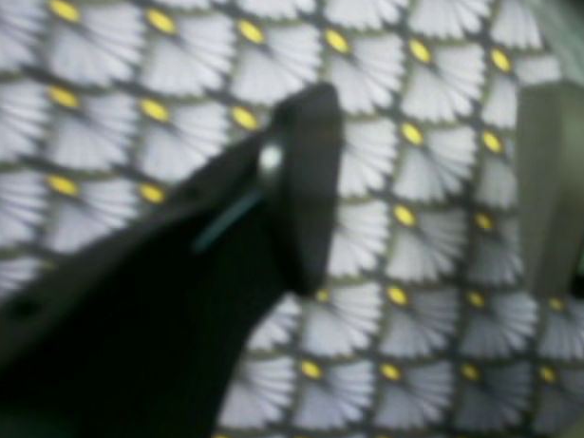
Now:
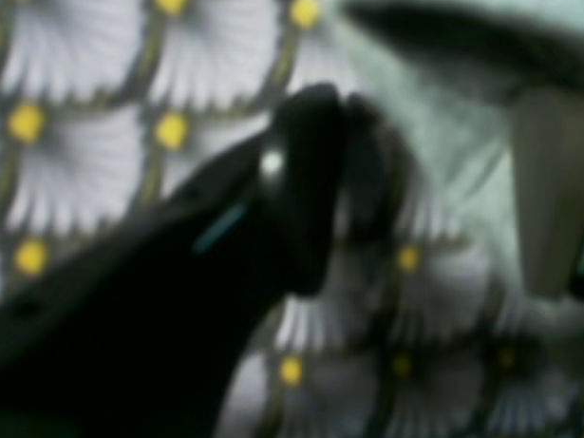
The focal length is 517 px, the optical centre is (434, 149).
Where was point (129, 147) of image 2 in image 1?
[393, 52]
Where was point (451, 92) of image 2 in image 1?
out of view
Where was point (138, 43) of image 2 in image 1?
out of view
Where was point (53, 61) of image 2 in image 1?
out of view
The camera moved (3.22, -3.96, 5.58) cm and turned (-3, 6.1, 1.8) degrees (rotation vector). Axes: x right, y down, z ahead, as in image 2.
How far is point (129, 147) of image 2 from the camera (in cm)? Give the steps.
Match in image 1: (393, 52)
Lens distortion: small
Without the rotation = (393, 52) rotated by (3, -6.1, -1.8) degrees = (333, 24)
Shift in x = 333 - 129 = 204 px
Pixels from centre = 333 - 434 = -101 px
Depth = (focal length × move right - pixels from centre × move ahead) / shift = (517 × 3.22 - (-101) × 5.58) / 204 = (1664.74 - (-563.58)) / 204 = 2228.32 / 204 = 10.9 cm
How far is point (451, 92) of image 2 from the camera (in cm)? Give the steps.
Match in image 1: out of view, so can't triangulate
Estimated depth ≈ 10.9 cm
